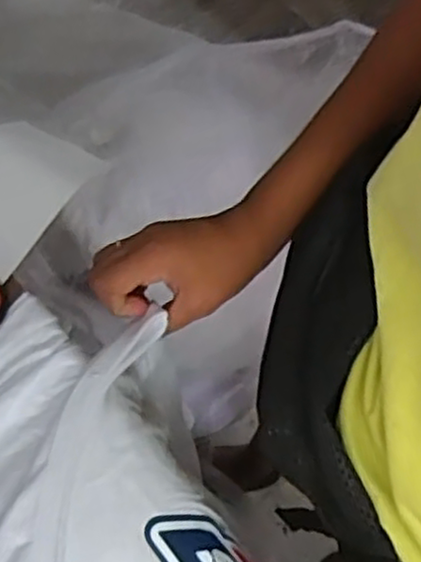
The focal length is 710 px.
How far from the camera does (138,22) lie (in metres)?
1.071

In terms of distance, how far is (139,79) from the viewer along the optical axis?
1.043m

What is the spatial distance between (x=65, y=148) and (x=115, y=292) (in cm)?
13.1

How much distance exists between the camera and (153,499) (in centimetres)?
39.4

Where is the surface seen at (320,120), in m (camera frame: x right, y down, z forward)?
(0.066, -0.096, 0.463)

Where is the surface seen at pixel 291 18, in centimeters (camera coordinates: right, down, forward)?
(16.8, -55.9, 165.6)

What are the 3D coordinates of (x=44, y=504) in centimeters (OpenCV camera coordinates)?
(-9.1, 12.3, 37.6)

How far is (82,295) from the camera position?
860 millimetres

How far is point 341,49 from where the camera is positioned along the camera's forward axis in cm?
102.7

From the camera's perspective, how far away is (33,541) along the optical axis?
363 millimetres

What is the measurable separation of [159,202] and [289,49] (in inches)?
12.14

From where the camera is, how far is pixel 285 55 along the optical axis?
102.8 cm

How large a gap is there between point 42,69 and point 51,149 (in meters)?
0.629

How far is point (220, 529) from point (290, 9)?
1.452 metres

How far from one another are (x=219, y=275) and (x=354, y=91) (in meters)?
0.134

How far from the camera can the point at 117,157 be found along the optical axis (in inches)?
36.29

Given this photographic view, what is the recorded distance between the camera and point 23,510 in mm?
371

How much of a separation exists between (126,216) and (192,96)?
0.696 feet
